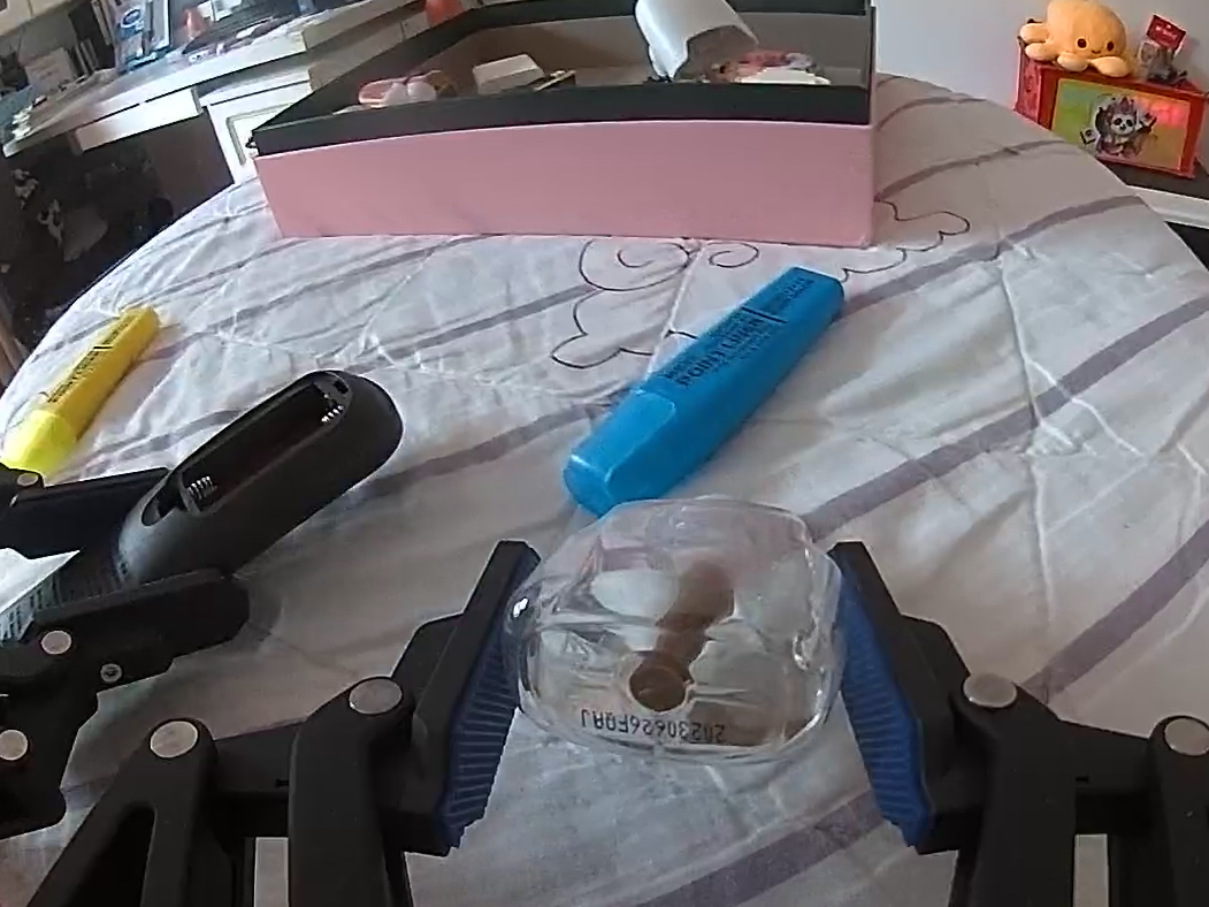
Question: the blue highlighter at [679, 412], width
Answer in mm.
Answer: 25 mm.

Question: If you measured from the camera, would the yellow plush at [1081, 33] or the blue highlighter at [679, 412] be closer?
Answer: The blue highlighter.

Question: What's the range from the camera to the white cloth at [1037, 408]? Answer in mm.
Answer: 171 mm.

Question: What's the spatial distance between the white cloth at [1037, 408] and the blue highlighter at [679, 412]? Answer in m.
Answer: 0.095 m.

